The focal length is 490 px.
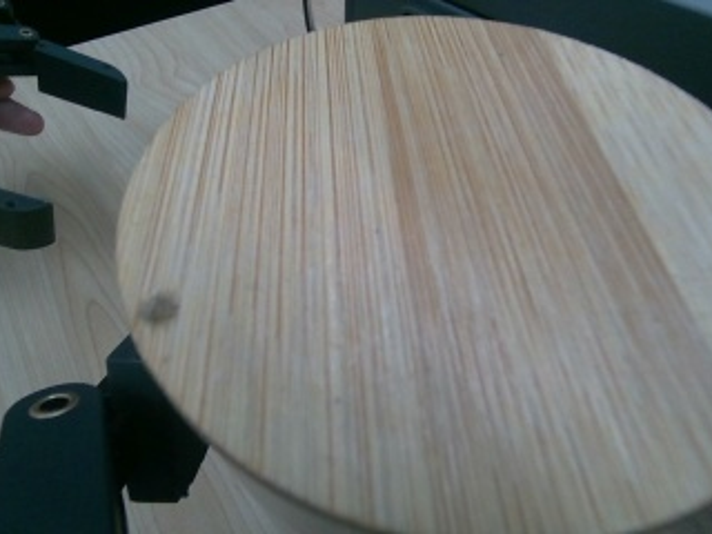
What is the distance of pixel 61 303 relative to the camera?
9.04 inches

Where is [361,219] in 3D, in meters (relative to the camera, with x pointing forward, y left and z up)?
(0.066, -0.001, 0.006)

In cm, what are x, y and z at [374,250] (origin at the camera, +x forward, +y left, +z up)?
(6.3, -0.2, 0.2)

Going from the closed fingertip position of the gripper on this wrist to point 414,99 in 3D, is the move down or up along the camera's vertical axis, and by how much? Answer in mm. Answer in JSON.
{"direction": "up", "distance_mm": 35}

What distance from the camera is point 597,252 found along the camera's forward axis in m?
0.06

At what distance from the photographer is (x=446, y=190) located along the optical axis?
6.9cm

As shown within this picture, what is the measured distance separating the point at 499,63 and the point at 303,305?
0.194ft

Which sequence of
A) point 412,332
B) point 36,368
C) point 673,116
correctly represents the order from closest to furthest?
point 412,332, point 673,116, point 36,368

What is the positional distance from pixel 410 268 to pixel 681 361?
0.03 metres

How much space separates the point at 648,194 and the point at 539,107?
0.02 meters

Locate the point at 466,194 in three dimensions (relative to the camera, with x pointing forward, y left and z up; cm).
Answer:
(6.8, -1.5, 1.0)

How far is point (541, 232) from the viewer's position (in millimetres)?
64

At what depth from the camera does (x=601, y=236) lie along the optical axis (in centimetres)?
6.3

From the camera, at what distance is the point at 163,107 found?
0.34m

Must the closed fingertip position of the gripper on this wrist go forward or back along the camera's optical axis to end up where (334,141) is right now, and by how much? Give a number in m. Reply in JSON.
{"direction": "back", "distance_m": 0.037}

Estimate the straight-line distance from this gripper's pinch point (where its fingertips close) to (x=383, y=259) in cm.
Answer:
5.1

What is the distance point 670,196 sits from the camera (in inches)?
2.65

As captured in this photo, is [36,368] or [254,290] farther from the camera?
[36,368]

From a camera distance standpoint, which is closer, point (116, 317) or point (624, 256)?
point (624, 256)

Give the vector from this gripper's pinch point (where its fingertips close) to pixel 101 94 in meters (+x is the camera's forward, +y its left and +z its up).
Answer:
(0.096, 0.119, 0.081)

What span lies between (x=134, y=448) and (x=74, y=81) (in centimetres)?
18.7

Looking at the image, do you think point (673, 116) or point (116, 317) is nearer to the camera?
point (673, 116)

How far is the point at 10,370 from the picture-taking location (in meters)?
0.21

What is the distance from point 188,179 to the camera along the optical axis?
7.1 cm

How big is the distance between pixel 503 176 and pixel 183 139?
4.9 cm

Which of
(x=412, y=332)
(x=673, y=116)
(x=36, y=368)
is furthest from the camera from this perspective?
(x=36, y=368)
